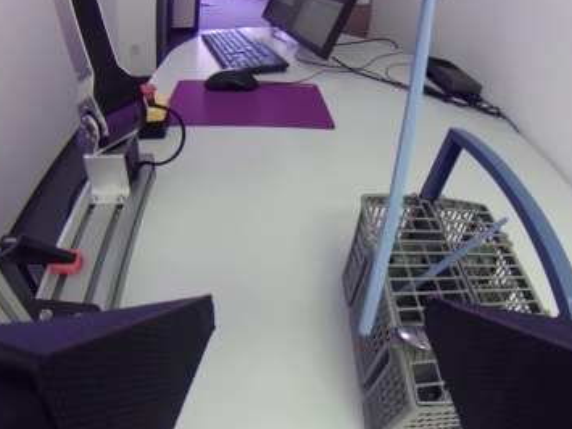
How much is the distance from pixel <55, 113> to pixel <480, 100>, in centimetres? 207.1
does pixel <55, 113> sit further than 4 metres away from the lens no
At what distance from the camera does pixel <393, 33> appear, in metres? 1.686
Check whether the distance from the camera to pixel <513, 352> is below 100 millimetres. yes
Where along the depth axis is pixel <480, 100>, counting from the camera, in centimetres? 95.4
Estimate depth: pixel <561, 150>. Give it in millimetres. 703
